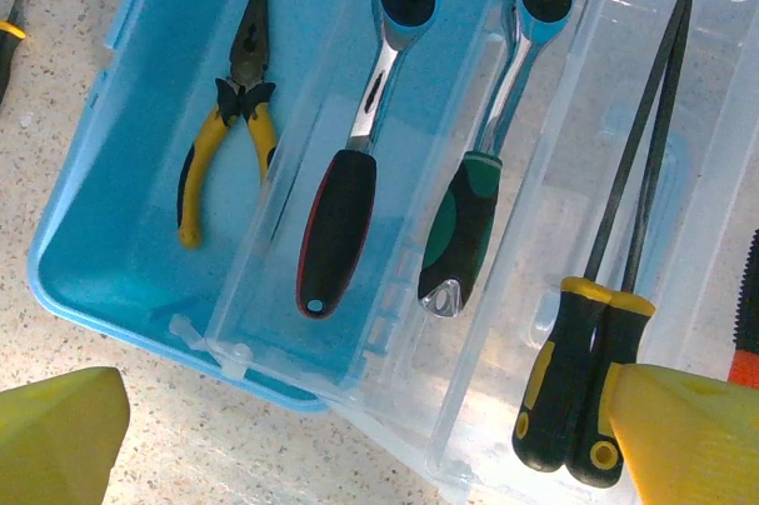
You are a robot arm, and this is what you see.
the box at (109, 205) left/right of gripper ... Left
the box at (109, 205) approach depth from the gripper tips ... 0.149 m
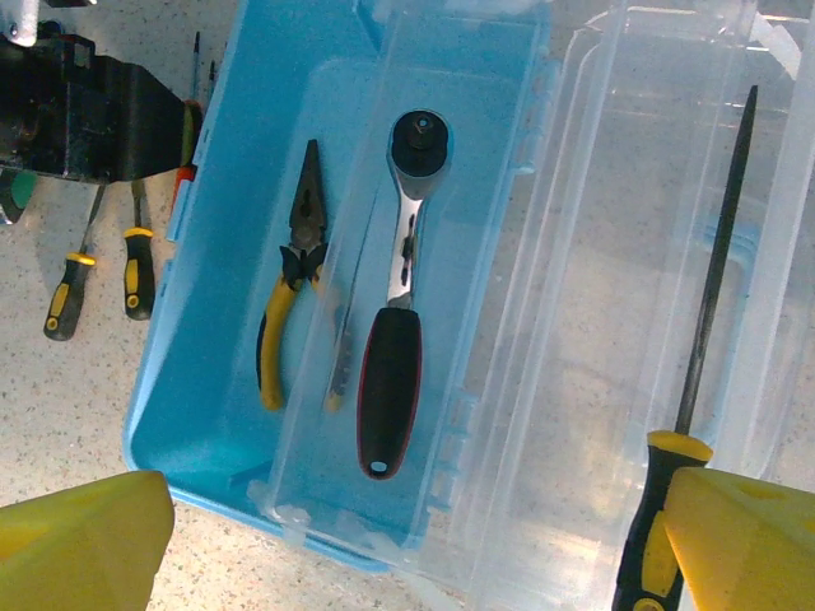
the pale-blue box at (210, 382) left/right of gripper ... Left
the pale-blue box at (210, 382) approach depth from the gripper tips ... 0.169 m
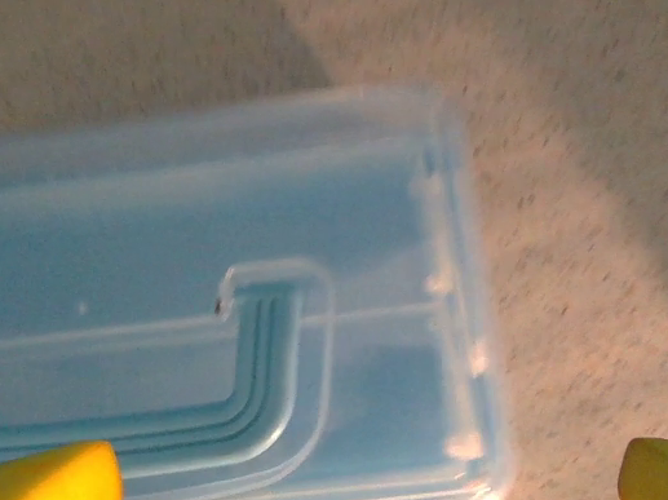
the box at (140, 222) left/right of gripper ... Left
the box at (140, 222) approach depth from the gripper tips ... 0.209 m
